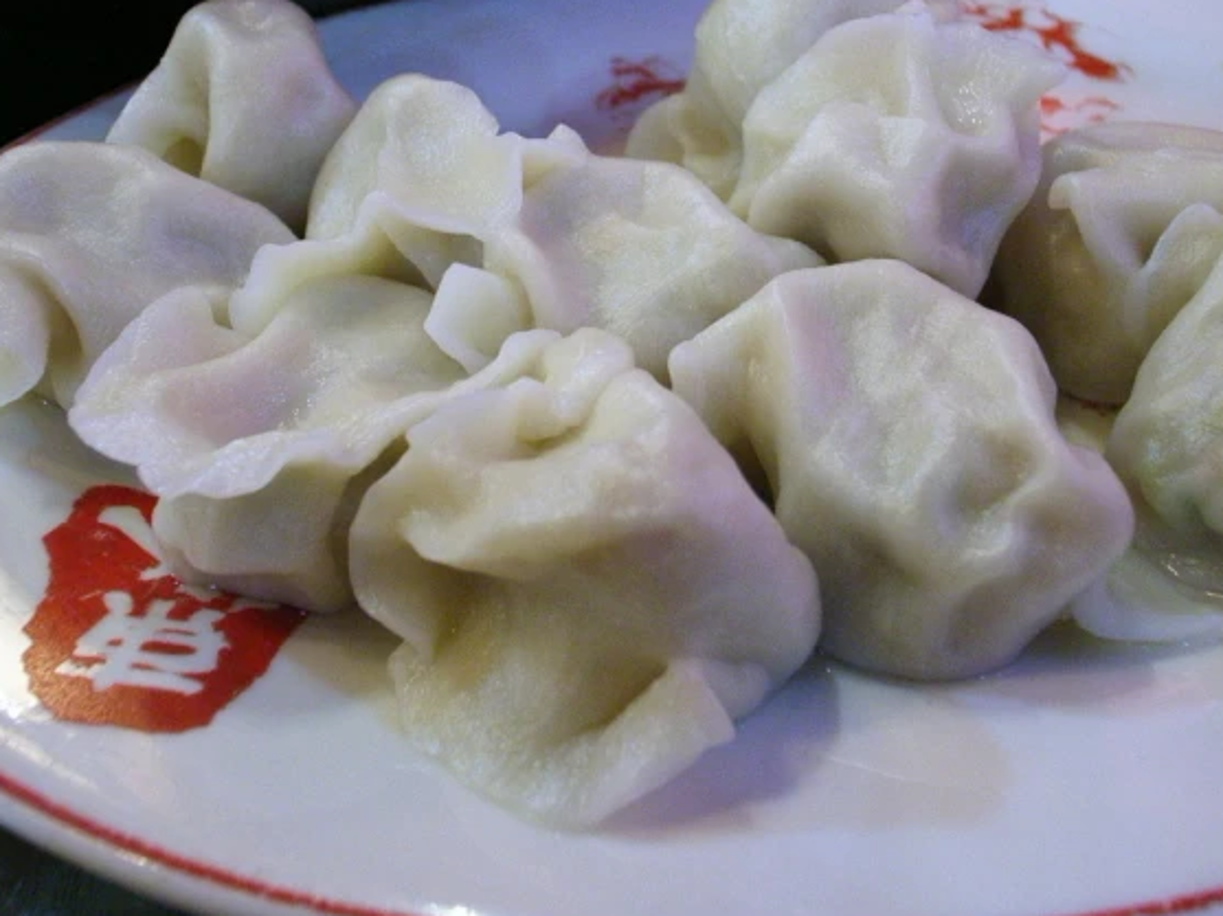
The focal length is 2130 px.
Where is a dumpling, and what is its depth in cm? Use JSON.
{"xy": [576, 585], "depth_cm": 24.1}
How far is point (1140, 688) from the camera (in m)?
0.243
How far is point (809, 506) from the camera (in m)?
0.253
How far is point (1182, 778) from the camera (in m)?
0.228
